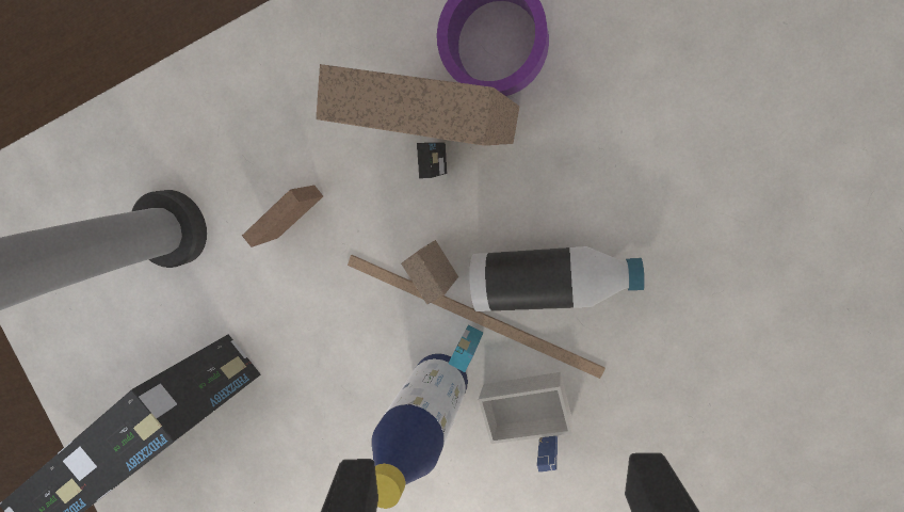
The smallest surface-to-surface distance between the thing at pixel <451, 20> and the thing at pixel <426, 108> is 0.5 centimeters.
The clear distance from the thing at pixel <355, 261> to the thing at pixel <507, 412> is 1.3 centimeters.
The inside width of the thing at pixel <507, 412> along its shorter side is 4.6 centimeters.
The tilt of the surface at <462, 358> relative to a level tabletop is 0°.
